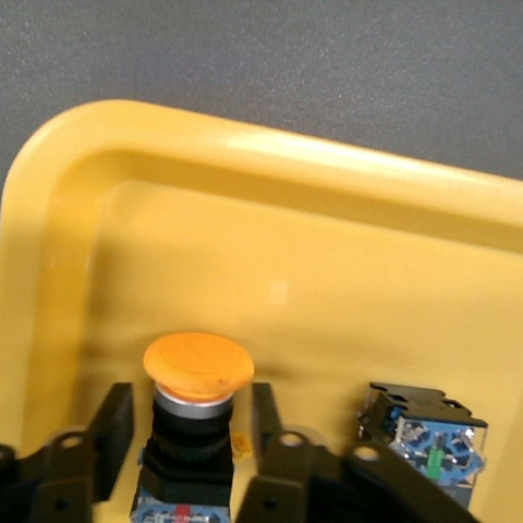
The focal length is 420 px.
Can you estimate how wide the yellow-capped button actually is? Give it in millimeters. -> 38
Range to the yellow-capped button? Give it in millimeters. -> 143
